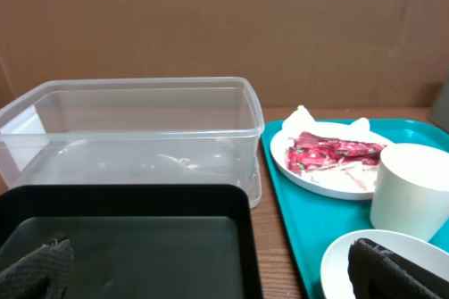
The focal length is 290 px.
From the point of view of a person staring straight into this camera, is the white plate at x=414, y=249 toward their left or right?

Left

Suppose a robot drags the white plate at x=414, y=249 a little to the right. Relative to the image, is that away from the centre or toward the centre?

Away from the centre

